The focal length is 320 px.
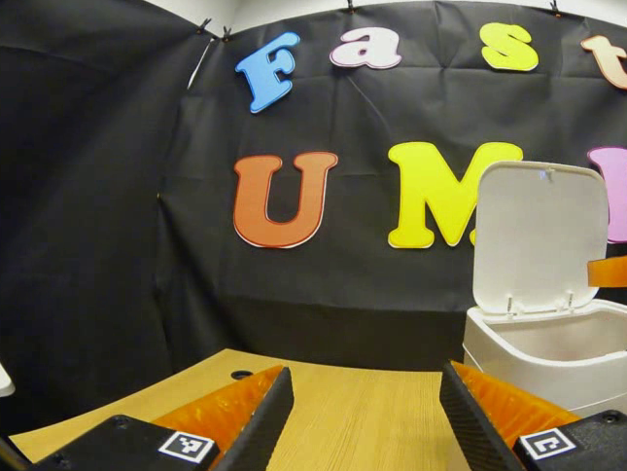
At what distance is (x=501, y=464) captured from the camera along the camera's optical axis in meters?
0.053

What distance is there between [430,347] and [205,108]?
1011 mm

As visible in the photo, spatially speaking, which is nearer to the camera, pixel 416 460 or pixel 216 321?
pixel 416 460

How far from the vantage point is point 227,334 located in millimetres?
798

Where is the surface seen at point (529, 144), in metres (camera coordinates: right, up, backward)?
(0.529, 0.270, -0.612)

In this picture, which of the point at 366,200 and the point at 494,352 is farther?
the point at 366,200

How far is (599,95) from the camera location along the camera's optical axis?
507 mm

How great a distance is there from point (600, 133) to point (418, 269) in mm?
669

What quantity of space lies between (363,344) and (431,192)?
0.437 metres

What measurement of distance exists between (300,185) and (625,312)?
2.418ft

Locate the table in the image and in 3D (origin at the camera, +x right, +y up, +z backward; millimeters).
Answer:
(355, 458), at (40, -358, -330)

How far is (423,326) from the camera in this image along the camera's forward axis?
0.629 metres

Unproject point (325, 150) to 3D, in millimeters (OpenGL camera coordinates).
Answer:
(25, 254, -791)

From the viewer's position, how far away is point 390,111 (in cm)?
74.2

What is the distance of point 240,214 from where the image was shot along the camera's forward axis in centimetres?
82.2

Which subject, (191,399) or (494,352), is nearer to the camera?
(494,352)

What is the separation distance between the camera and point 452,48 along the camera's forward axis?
688mm

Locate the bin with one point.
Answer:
(578, 361)

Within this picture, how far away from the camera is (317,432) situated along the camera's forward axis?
0.404m
